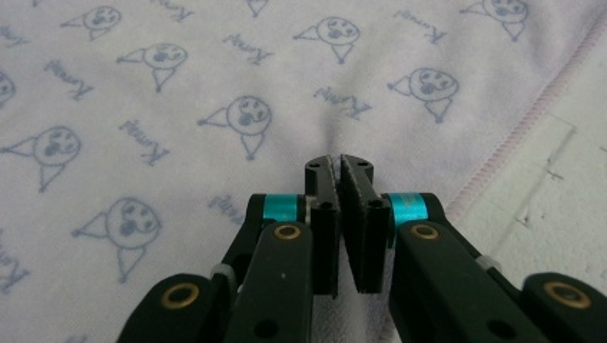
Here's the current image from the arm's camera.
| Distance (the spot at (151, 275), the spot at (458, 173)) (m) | 0.11 |
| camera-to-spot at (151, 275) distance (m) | 0.10 |
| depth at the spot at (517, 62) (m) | 0.13 |
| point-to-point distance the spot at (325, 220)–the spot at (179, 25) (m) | 0.14 |
